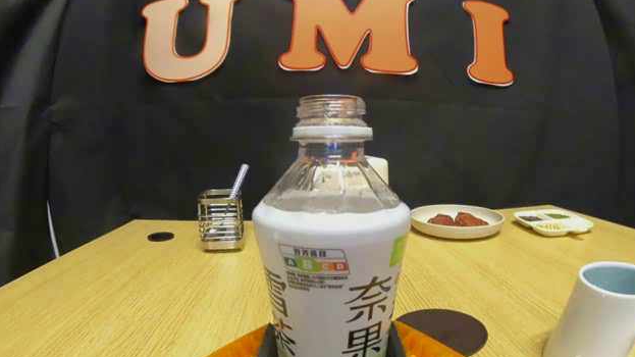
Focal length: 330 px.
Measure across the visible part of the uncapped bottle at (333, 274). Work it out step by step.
Physical span ≈ 4.5 cm
Opposite edges: (268, 284), (401, 265)
Apparent span = sqrt((401 - 268)^2 + (284 - 265)^2) = 134 px
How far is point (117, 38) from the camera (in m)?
0.665
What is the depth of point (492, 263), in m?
0.403
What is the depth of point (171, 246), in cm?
50.3
